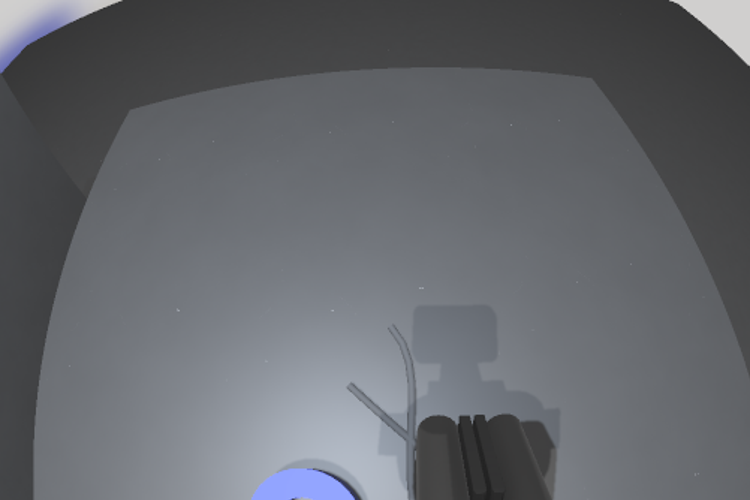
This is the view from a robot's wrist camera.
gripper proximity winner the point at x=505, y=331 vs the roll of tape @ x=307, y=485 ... roll of tape @ x=307, y=485
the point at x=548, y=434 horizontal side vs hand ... right
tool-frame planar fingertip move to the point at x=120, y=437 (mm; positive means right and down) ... [-219, 104]
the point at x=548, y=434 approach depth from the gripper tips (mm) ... 124
